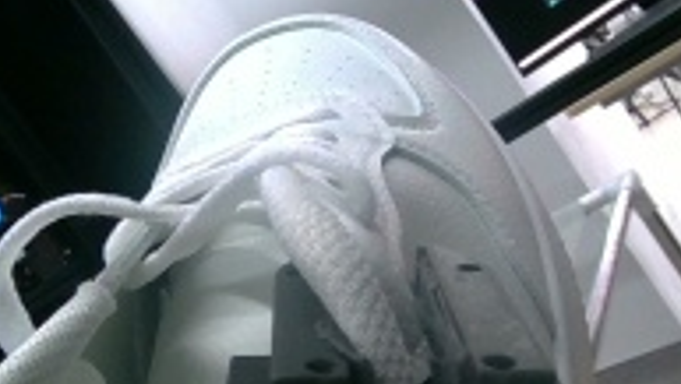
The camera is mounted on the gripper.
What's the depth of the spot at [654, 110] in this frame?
Somewhere near 245.1 centimeters.
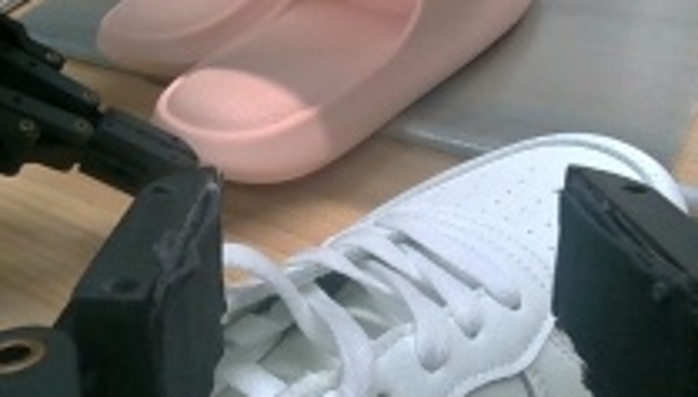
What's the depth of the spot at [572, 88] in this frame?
Somewhere near 34.2 centimeters.
